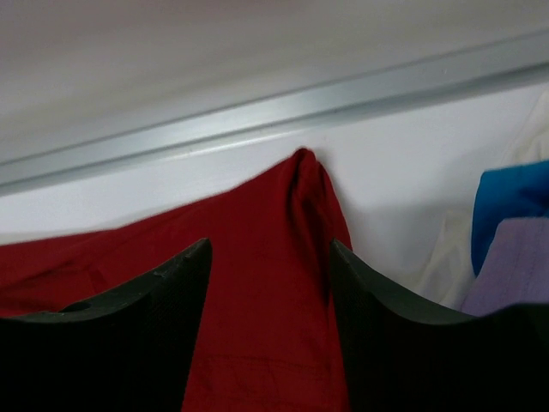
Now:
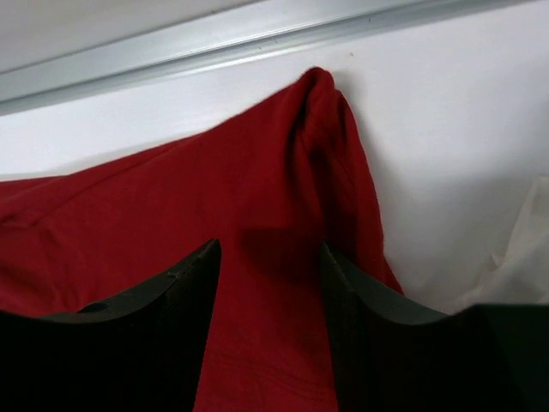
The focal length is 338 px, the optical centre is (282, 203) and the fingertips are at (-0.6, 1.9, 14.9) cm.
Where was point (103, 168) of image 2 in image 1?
[148, 221]
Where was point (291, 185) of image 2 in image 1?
[289, 225]
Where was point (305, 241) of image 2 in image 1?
[301, 263]
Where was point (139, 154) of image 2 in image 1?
[177, 209]
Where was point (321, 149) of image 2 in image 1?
[309, 200]
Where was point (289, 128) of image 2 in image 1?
[287, 187]
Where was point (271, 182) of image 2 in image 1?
[277, 225]
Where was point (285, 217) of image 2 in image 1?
[288, 249]
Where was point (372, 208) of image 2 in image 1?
[345, 237]
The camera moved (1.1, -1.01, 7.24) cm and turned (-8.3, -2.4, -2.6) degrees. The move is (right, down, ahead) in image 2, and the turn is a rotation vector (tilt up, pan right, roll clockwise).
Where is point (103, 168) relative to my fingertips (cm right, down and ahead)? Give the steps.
Match in image 1: (148, 221)
Lens distortion: small
Without the rotation = (148, 221) rotated by (8.3, 2.4, 2.6) degrees = (164, 166)
Shift in x = 164 - 103 = 61 px
Pixels from centre = 164 - 282 = -118 px
Depth = (focal length * move right - pixels from centre * move ahead) / shift = (338 * 1.1 - (-118) * 7.24) / 61 = (371.8 - (-854.32)) / 61 = 1226.12 / 61 = 20.1 cm
Right of the camera = (x - centre x) * depth / focal length = (103 - 282) * 20.1 / 338 = -10.6 cm
Down from the camera = (y - centre y) * depth / focal length = (168 - 203) * 20.1 / 338 = -2.1 cm
Offset = (right, down, depth) - fingertips = (-10.6, -2.1, 20.1) - (-0.6, 1.9, 14.9) = (-10.0, -4.0, 5.2) cm
Between the fingers? no
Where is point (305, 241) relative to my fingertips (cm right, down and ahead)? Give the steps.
Match in image 1: (301, 263)
Lens distortion: small
Without the rotation = (301, 263) rotated by (8.3, 2.4, 2.6) degrees = (313, 215)
Shift in y = 215 - 241 = -26 px
Pixels from centre = 215 - 203 = 12 px
Depth = (focal length * move down - pixels from centre * move ahead) / shift = (338 * (-1.01) - 12 * 7.24) / (-26) = (-341.38 - 86.88) / (-26) = -428.26 / (-26) = 16.5 cm
Right of the camera = (x - centre x) * depth / focal length = (305 - 282) * 16.5 / 338 = 1.1 cm
Down from the camera = (y - centre y) * depth / focal length = (241 - 203) * 16.5 / 338 = 1.9 cm
Offset = (right, down, depth) - fingertips = (1.1, 1.9, 16.5) - (-0.6, 1.9, 14.9) = (1.7, 0.0, 1.6) cm
Between the fingers? maybe
